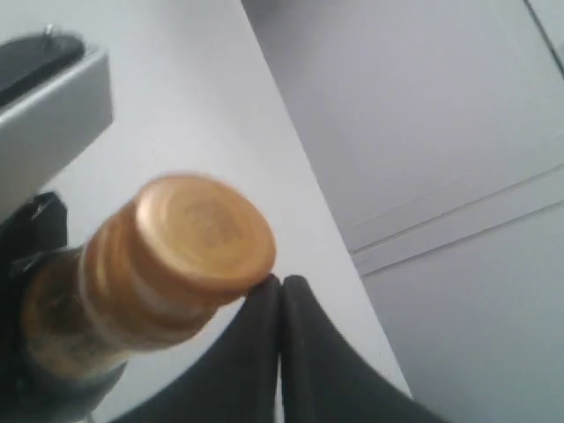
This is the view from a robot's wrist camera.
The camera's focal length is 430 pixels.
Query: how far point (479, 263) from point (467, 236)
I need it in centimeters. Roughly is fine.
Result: approx. 6 cm
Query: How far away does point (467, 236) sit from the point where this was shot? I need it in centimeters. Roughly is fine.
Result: approx. 92 cm
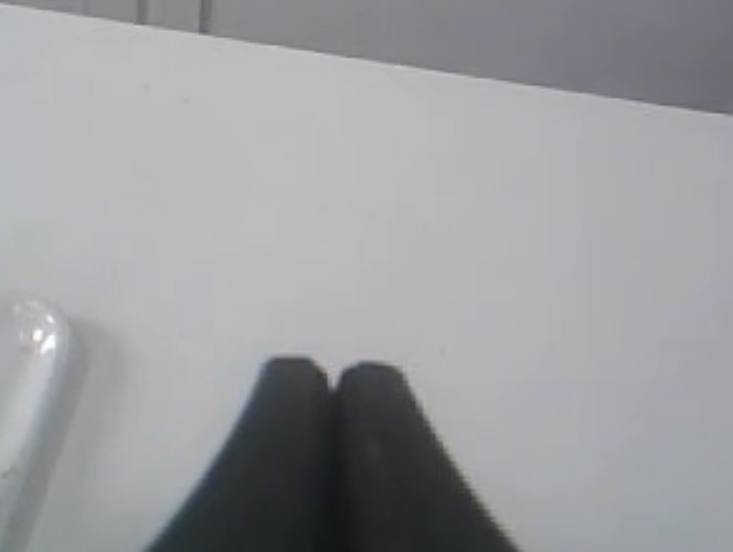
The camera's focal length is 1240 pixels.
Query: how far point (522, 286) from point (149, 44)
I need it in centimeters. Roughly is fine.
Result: approx. 28 cm
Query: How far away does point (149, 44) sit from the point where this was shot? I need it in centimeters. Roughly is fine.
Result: approx. 74 cm
